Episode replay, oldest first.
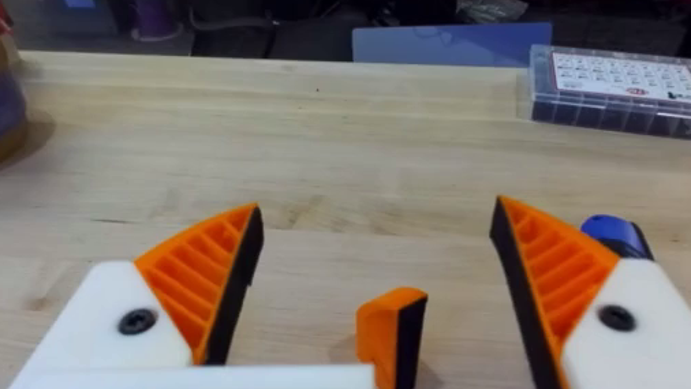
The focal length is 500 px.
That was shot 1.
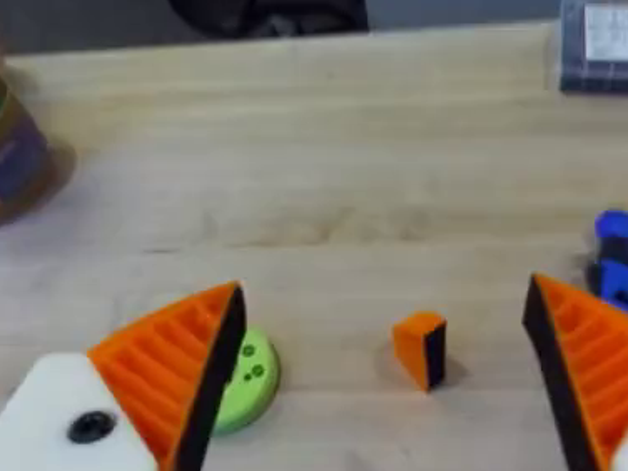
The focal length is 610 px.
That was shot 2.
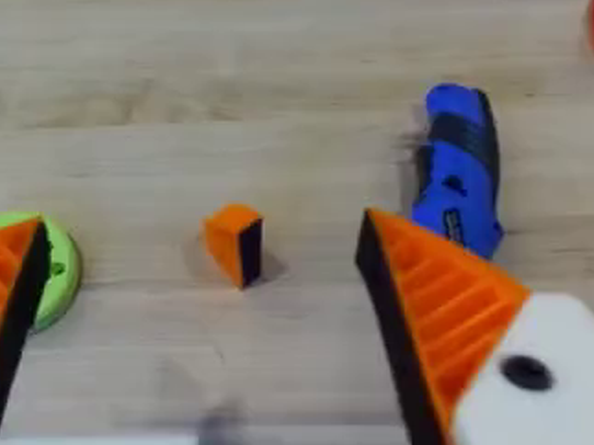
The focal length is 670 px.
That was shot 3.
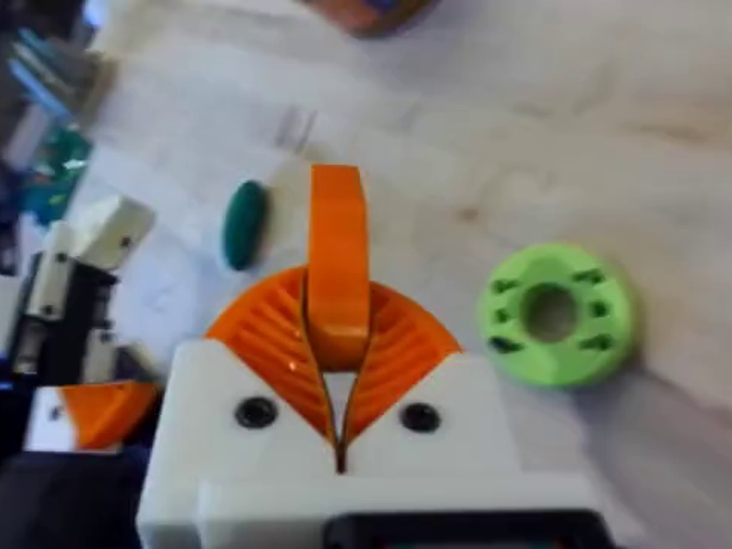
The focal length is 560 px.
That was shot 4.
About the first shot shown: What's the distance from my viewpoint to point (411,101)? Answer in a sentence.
It's about 56.4 centimeters away.
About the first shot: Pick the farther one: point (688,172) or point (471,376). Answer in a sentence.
Point (688,172) is the farther one.
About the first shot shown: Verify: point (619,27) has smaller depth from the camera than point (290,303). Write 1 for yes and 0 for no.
0
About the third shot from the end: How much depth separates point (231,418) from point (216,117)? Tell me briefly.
23.2 centimeters, approximately.
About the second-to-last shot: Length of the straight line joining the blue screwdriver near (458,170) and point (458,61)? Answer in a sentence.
I get 13.0 centimeters.
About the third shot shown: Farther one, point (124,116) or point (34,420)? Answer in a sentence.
That's point (124,116).
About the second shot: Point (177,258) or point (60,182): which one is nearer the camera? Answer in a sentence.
Point (177,258) is in front.
